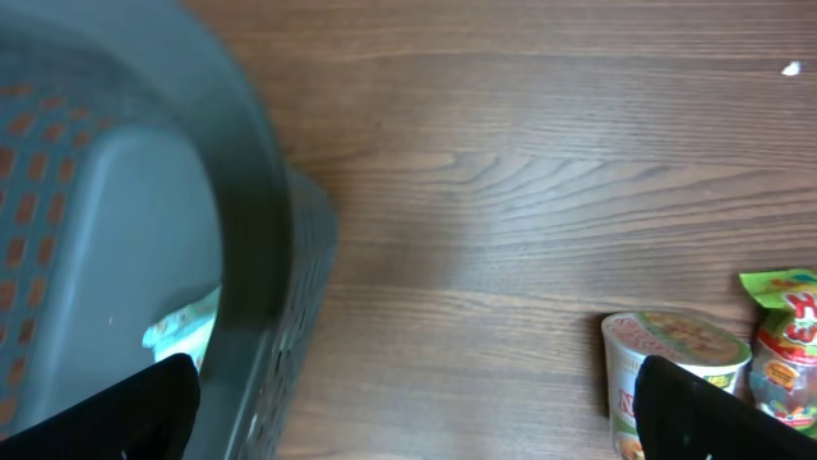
Based on this wrist cam shot, is the colourful snack bag located at (781, 289) left of where the TCP is now?
Options: Yes | No
No
How far forward is the colourful snack bag located at (781, 289), measured from the fingertips along where the gripper points?
Options: 212 millimetres | 71 millimetres | 147 millimetres | 102 millimetres
212 millimetres
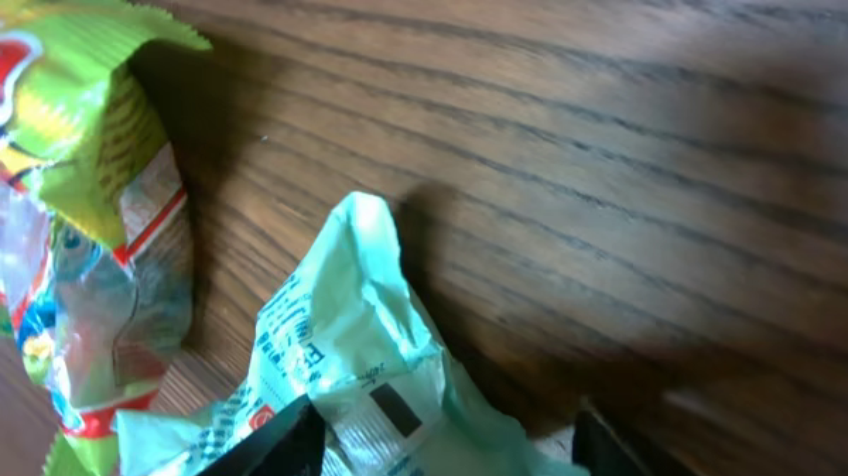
Based on this wrist cam shot, is the packet located at (95, 240) left of where the TCP is now?
Options: No | Yes
Yes
How far forward is the packet located at (95, 240), measured from the fingertips along where the gripper points?
Options: 4 millimetres | 9 millimetres | 18 millimetres | 38 millimetres
38 millimetres
